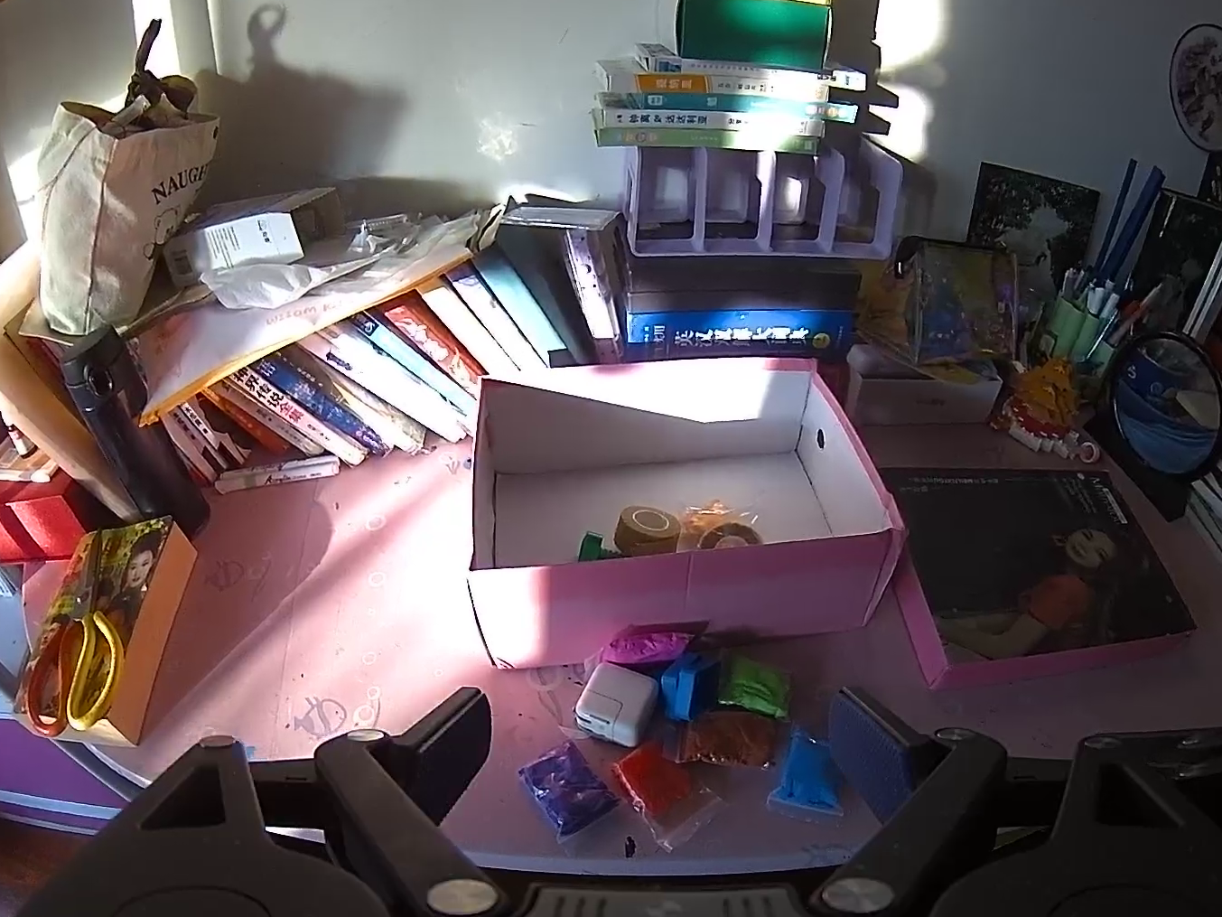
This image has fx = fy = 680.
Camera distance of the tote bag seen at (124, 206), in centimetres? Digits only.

36.6

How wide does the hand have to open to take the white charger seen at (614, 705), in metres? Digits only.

0.047

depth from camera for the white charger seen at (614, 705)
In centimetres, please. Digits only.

42.0

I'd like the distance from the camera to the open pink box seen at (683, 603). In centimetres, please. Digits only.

43.6

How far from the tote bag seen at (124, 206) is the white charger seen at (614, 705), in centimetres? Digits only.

55.3

